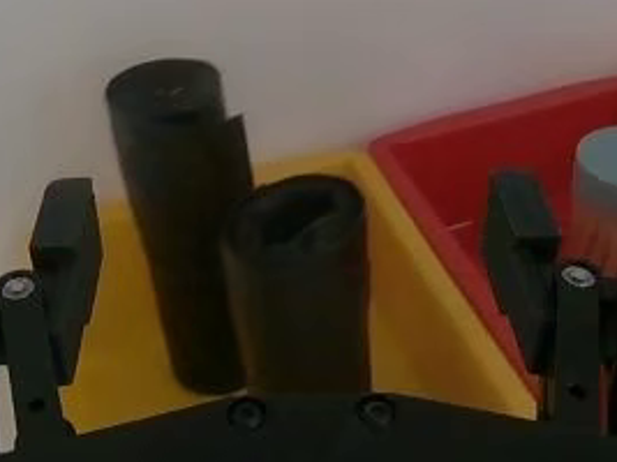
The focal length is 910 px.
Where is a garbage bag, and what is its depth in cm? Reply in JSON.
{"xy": [303, 292], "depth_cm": 27.8}
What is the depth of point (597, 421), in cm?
13.2
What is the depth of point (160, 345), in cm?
44.9
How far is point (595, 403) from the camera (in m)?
0.135
